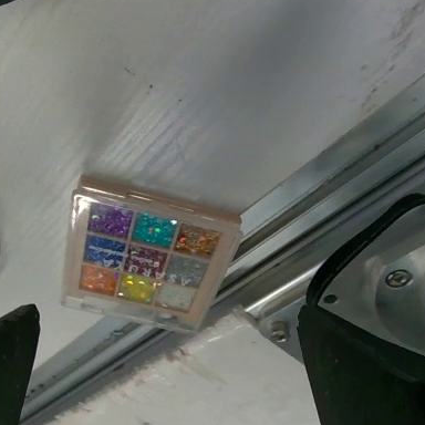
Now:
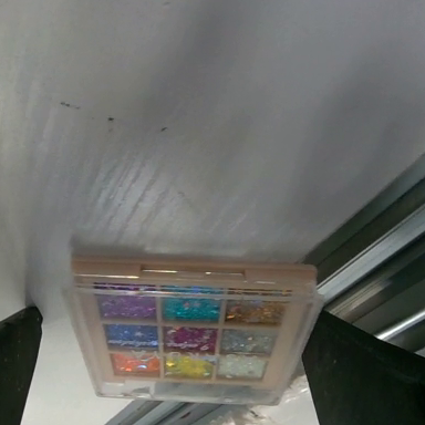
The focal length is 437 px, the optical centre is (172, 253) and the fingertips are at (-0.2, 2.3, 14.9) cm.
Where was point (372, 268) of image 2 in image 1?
[284, 244]
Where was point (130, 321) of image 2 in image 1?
[107, 235]
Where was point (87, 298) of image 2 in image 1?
[84, 207]
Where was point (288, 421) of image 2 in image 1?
[206, 360]
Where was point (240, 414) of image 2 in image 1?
[171, 352]
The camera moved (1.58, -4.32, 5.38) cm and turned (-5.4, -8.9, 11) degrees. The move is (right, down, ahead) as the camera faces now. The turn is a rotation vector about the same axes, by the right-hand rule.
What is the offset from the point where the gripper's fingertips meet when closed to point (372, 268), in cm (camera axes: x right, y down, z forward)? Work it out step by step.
Same point in image 1: (284, 244)
Lens distortion: small
Without the rotation = (284, 244) rotated by (5.4, 8.9, -11) degrees = (353, 172)
Disparity in y = 172 − 268 = -96 px
Pixels from centre = 172 − 253 = -81 px
Depth = (focal length × move down − pixels from centre × move ahead) ÷ disparity = (437 × (-4.32) − (-81) × 5.38) ÷ (-96) = (-1887.84 − (-435.78)) ÷ (-96) = -1452.06 ÷ (-96) = 15.1 cm
Right of the camera = (x − centre x) × depth ÷ focal length = (372 − 172) × 15.1 ÷ 437 = 6.9 cm
Down from the camera = (y − centre y) × depth ÷ focal length = (268 − 253) × 15.1 ÷ 437 = 0.5 cm
From the fingertips = (right, down, depth) − fingertips = (6.9, 0.5, 15.1) − (-0.2, 2.3, 14.9) = (7.1, -1.8, 0.2) cm
Between the fingers? no
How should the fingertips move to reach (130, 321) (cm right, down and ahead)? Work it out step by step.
Same point in image 1: (107, 235)
Lens distortion: small
Without the rotation = (107, 235) rotated by (5.4, 8.9, -11) degrees = (169, 200)
Disparity in y = 200 − 321 = -121 px
Pixels from centre = 200 − 253 = -53 px
Depth = (focal length × move down − pixels from centre × move ahead) ÷ disparity = (437 × (-4.32) − (-53) × 5.38) ÷ (-121) = (-1887.84 − (-285.14)) ÷ (-121) = -1602.7 ÷ (-121) = 13.2 cm
Right of the camera = (x − centre x) × depth ÷ focal length = (130 − 172) × 13.2 ÷ 437 = -1.3 cm
Down from the camera = (y − centre y) × depth ÷ focal length = (321 − 253) × 13.2 ÷ 437 = 2.1 cm
From the fingertips = (right, down, depth) − fingertips = (-1.3, 2.1, 13.2) − (-0.2, 2.3, 14.9) = (-1.1, -0.2, -1.7) cm
Between the fingers? maybe
